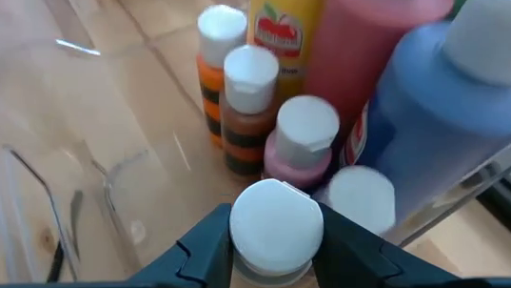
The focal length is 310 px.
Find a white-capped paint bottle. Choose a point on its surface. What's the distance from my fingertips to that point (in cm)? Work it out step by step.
Where the fingertips would meet: at (277, 219), depth: about 10.9 cm
White-capped paint bottle: at (276, 226), depth: about 8.5 cm
Forward = object depth - fingertip depth = 8.5 - 10.9 = -2.4 cm
Right of the fingertips: about -0.3 cm
Down from the fingertips: about -0.2 cm
Total distance = sqrt(forward^2 + right^2 + down^2) = sqrt((-2.4)^2 + (-0.3)^2 + (-0.2)^2) = 2.4 cm
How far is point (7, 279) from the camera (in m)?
0.195
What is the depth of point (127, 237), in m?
0.209
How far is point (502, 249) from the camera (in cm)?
20.9
